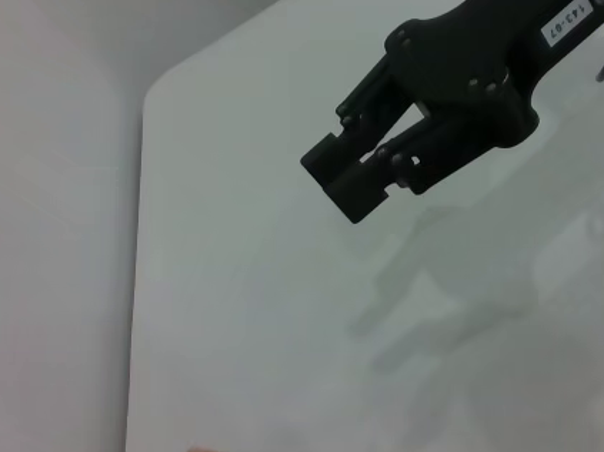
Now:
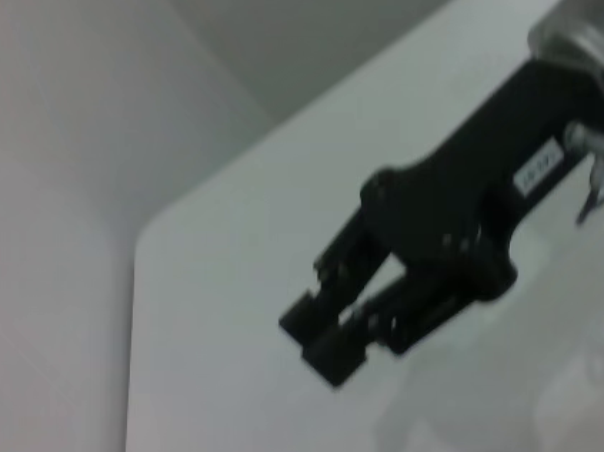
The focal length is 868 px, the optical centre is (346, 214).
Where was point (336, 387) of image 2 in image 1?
[353, 224]
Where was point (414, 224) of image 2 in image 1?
[441, 70]
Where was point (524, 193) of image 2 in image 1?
[551, 44]
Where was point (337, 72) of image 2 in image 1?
out of view
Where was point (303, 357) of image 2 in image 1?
[324, 191]
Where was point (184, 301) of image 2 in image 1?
[190, 160]
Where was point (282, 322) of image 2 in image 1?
[302, 161]
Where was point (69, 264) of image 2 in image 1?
[75, 116]
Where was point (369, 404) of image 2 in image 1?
[372, 258]
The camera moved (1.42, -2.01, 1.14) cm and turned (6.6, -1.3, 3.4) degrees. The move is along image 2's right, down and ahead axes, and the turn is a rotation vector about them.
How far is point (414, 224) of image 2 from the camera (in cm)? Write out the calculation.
In image 1: (441, 70)
Lens distortion: small
Corrected for the turn = (441, 70) rotated by (-6.6, 1.3, -3.4) degrees = (454, 165)
Parallax in y = 165 - 224 = -59 px
Pixels from centre = 165 - 214 = -49 px
Depth = (focal length · move down - pixels from centre · move ahead) / parallax = (868 · (-2.01) - (-49) · 1.14) / (-59) = (-1744.68 - (-55.86)) / (-59) = -1688.82 / (-59) = 28.6 cm
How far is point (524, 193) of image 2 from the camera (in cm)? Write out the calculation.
In image 1: (551, 44)
Lens distortion: small
Corrected for the turn = (551, 44) rotated by (-6.6, 1.3, -3.4) degrees = (561, 133)
Parallax in y = 133 - 193 = -60 px
Pixels from centre = 133 - 214 = -81 px
Depth = (focal length · move down - pixels from centre · move ahead) / parallax = (868 · (-2.01) - (-81) · 1.14) / (-60) = (-1744.68 - (-92.34)) / (-60) = -1652.34 / (-60) = 27.5 cm
